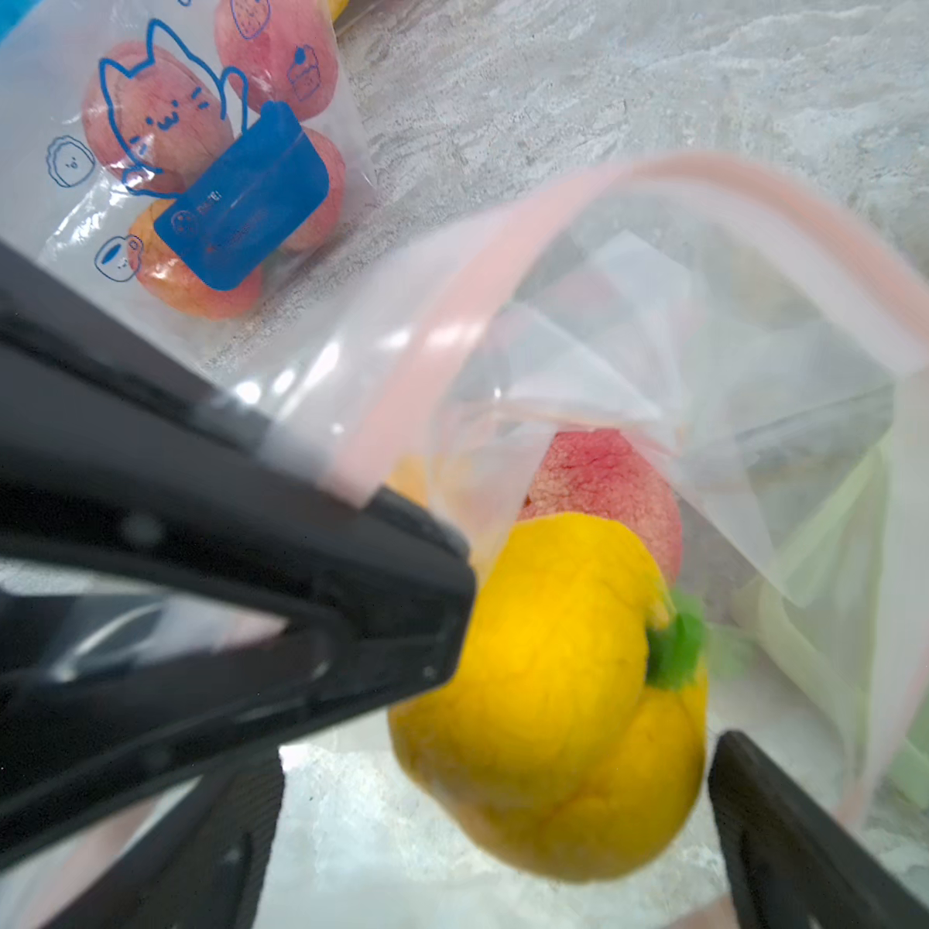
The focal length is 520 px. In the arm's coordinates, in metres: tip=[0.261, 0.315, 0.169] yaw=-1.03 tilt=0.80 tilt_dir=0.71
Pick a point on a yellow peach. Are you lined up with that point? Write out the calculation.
Yellow peach: at (546, 690)
Spot straight below the gripper: (503, 761)
Error right in the picture ~ 0.009 m
Error up in the picture ~ 0.012 m
Picture right, in the arm's axes = (cos(yaw), sin(yaw)) = (cos(-1.03), sin(-1.03)) = (0.515, -0.857)
Picture up, in the arm's axes = (-sin(yaw), cos(yaw)) = (0.857, 0.515)
Move = error right * picture right + error up * picture up = 0.009 * (0.515, -0.857) + 0.012 * (0.857, 0.515) = (0.015, -0.002) m
Target = tip + move = (0.261, 0.315) + (0.015, -0.002) = (0.276, 0.313) m
Length of the move = sqrt(0.015**2 + (-0.002)**2) = 0.015 m
Lined up (within 0.02 m)? 0.015 < 0.02, so yes
